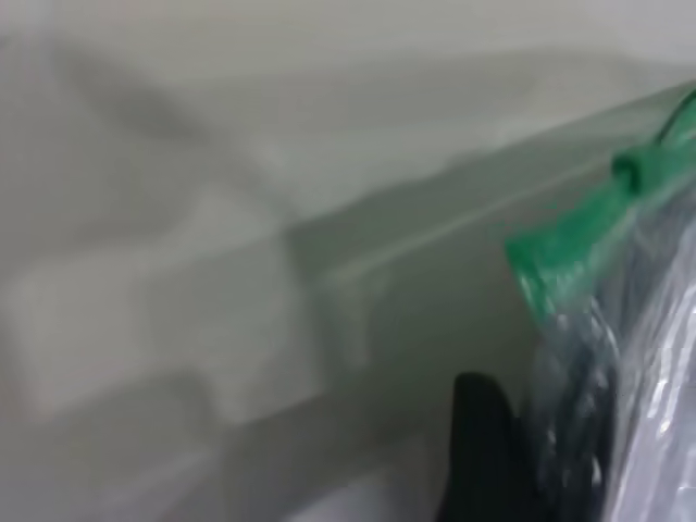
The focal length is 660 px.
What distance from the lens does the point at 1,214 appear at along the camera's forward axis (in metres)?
0.097
